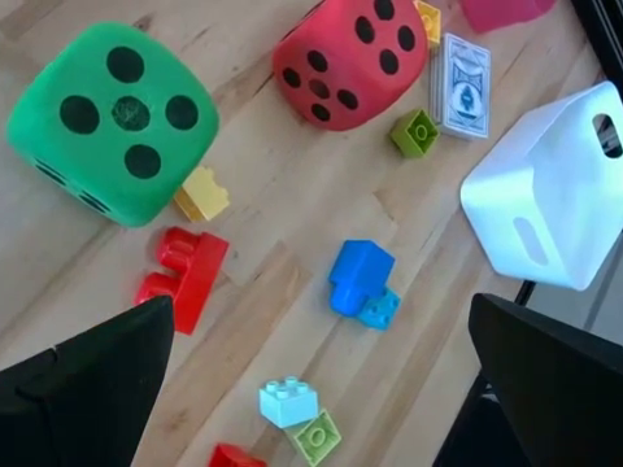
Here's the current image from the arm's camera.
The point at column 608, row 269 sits 91.6 in from the camera.
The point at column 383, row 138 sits 15.1 in from the camera.
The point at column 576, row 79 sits 22.4 in from the camera.
